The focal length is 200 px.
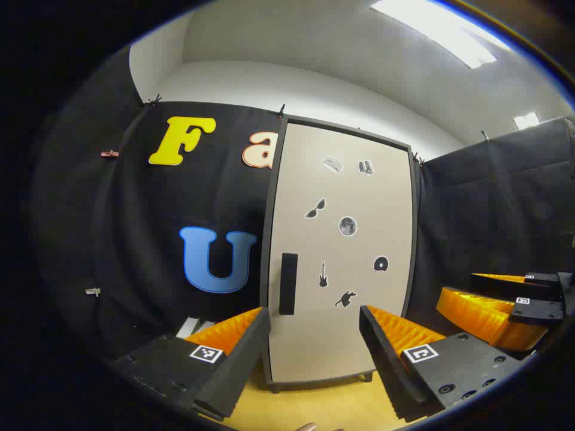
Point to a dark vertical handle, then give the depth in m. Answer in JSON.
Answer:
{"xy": [288, 283], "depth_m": 0.354}

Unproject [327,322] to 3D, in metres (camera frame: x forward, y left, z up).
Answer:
(0.376, -0.084, -0.284)

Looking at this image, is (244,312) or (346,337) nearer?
(346,337)

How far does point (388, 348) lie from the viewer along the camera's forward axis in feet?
0.228

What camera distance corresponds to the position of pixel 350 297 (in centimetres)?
38.9

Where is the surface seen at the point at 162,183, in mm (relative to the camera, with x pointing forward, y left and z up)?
(731, 575, 164)

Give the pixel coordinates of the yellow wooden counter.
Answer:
(315, 404)

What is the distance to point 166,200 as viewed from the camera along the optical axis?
72.7 cm

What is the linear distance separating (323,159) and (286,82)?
1.177 meters

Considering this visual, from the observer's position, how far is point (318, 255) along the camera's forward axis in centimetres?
39.9

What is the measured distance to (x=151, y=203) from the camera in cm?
70.4

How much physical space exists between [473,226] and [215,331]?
1202mm

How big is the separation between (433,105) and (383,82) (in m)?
0.607

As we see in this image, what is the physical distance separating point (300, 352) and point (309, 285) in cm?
21.7

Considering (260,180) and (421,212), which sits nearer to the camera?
(260,180)

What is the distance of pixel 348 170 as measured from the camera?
17.17 inches

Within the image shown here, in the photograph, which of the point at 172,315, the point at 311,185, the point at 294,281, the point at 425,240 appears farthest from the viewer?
the point at 425,240

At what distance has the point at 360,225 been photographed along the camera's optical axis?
41.7 cm

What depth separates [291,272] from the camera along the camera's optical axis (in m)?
0.358
